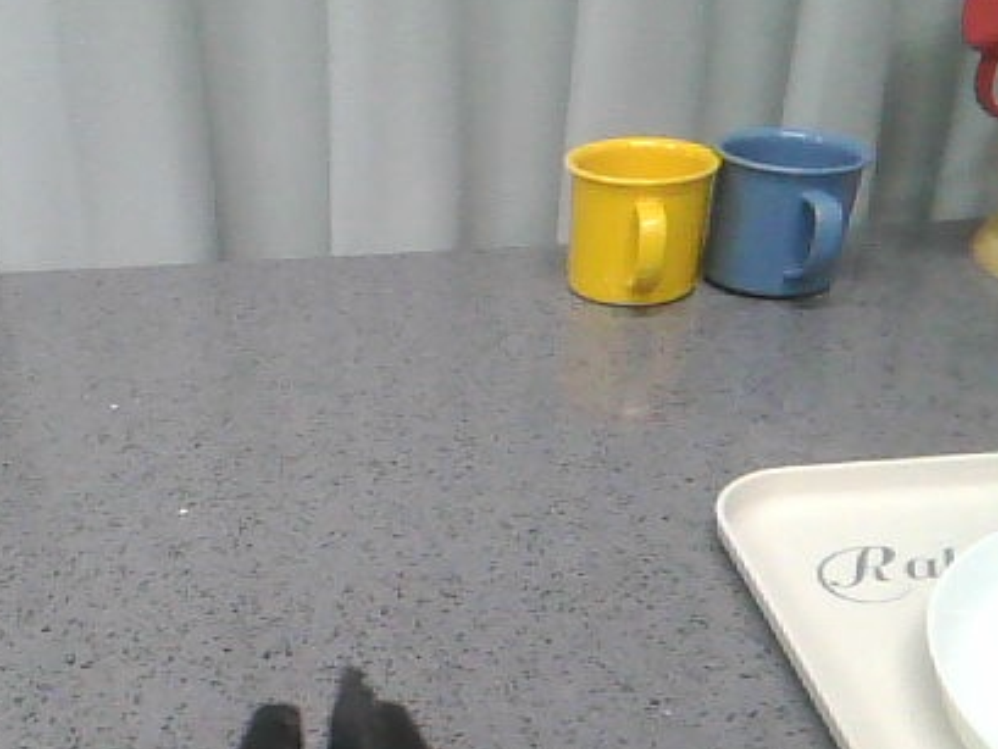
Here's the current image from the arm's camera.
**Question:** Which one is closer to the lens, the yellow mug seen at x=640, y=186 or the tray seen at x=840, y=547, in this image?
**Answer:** the tray

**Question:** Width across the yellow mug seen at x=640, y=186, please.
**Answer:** about 66 mm

